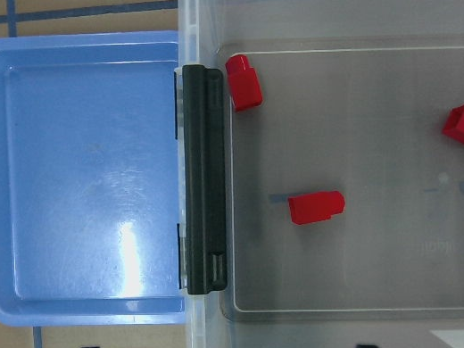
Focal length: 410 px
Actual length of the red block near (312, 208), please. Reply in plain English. It's 6.1 cm long.
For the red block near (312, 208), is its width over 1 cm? yes
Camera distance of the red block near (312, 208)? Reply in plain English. Approximately 45.9 cm.
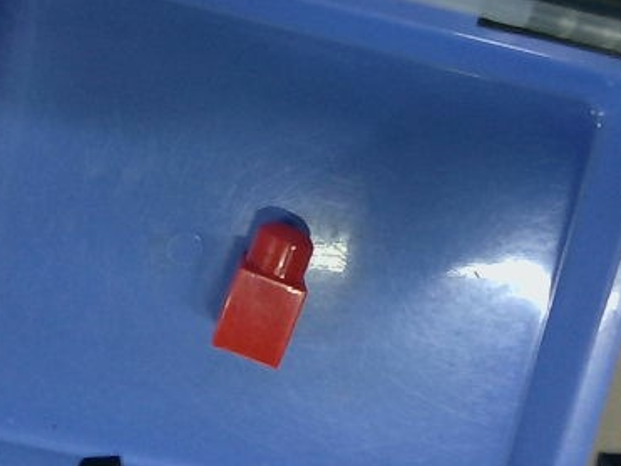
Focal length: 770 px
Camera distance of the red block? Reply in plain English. Approximately 33.4 cm.
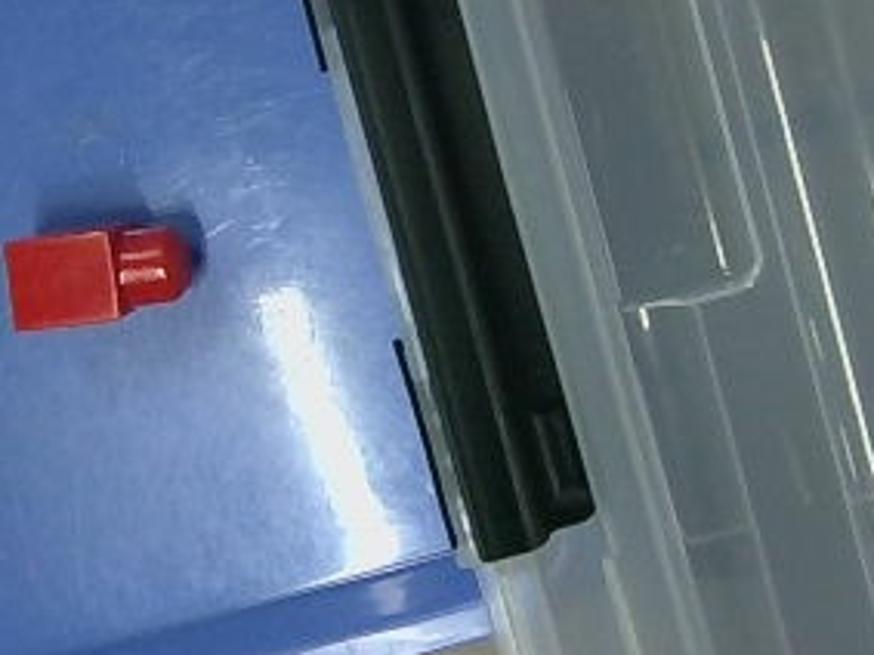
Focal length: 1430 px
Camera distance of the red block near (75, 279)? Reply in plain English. Approximately 48.9 cm.
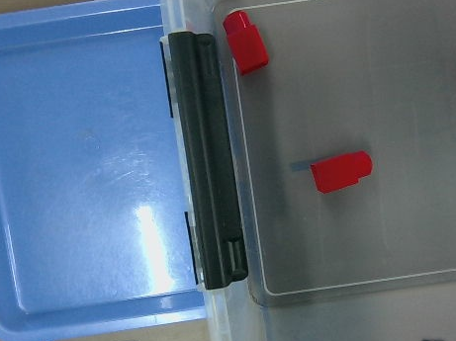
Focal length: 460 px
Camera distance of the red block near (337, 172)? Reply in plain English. Approximately 46.1 cm.
